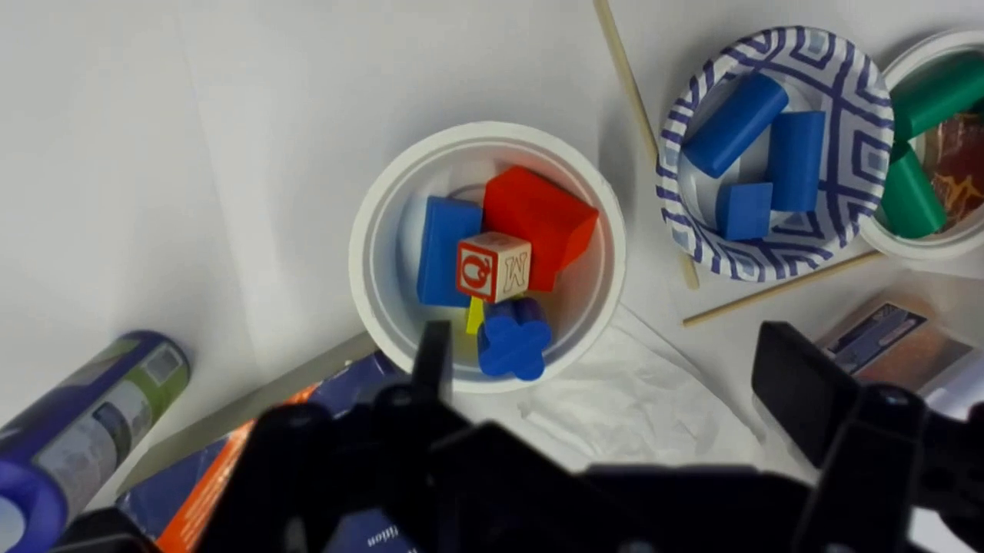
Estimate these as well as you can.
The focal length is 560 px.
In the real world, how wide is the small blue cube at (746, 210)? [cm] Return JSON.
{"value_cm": 3.4}
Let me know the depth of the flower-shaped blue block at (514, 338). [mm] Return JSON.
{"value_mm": 309}
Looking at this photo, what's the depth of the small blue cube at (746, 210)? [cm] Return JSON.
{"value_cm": 37.4}
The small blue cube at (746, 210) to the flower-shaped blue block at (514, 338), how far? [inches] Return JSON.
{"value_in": 7.3}
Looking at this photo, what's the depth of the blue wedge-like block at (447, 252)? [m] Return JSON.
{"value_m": 0.341}
